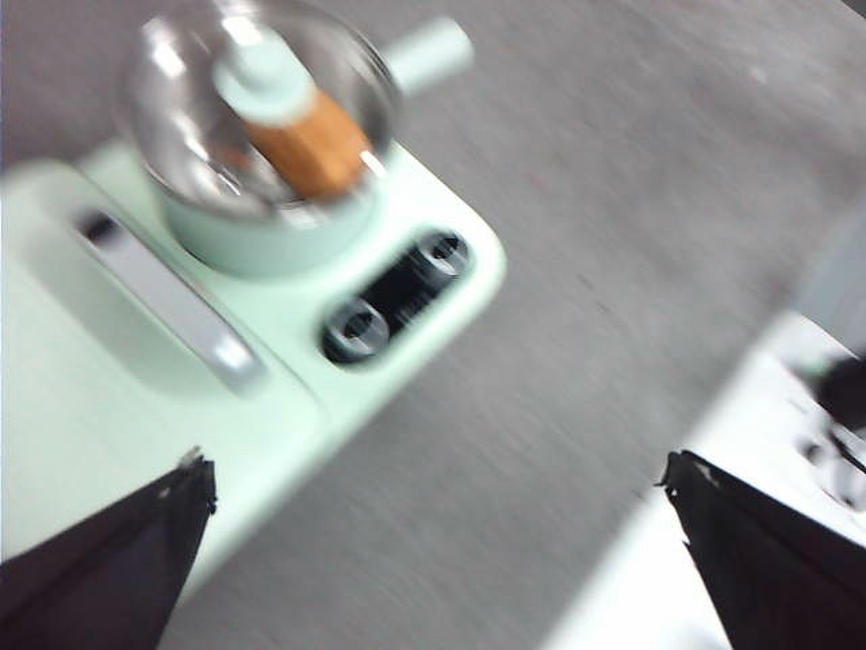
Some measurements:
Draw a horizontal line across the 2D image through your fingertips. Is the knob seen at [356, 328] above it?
Yes.
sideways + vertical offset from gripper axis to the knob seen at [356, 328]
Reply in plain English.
Go 0.058 metres left and 0.071 metres down.
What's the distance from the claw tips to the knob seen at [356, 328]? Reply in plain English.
The gap is 0.285 metres.
